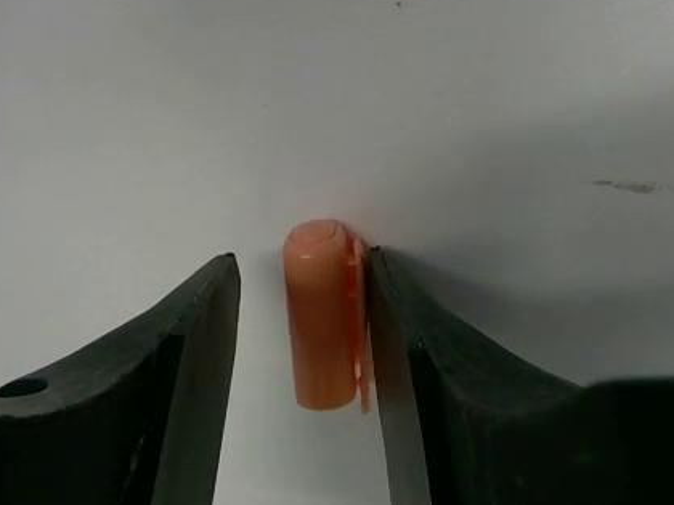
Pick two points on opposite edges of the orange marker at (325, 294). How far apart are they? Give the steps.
True size ≈ 4.4 cm
Endpoints: (322, 220), (332, 407)
Size in pixels = √((332 − 322)² + (407 − 220)²) = 187 px
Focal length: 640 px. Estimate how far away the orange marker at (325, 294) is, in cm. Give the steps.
Distance from the camera = focal length × true size ÷ size in pixels = 640 × 4.4 ÷ 187 = 15.1 cm
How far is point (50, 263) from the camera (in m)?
0.23
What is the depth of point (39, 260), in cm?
23.5
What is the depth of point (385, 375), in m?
0.11
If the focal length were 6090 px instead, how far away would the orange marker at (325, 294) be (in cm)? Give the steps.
Distance from the camera = focal length × true size ÷ size in pixels = 6090 × 4.4 ÷ 187 = 143.3 cm
